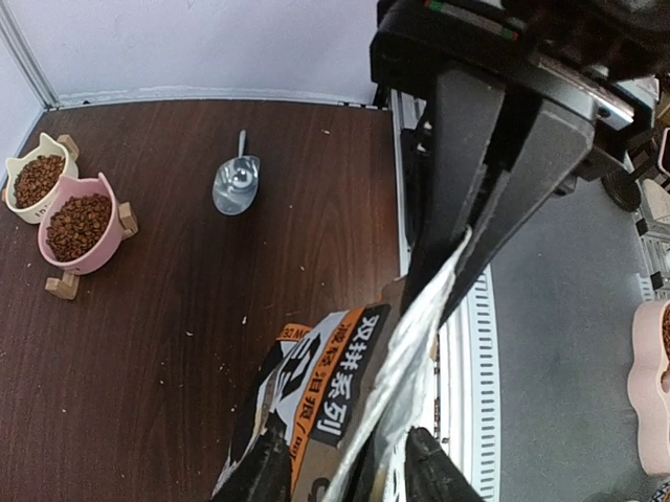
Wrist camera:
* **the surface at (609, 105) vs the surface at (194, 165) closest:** The surface at (609, 105).
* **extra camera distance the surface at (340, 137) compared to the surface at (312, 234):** 7.2 cm.
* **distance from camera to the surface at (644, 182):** 56.7 cm.
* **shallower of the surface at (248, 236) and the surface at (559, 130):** The surface at (559, 130).
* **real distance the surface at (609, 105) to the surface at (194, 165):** 50.1 cm.
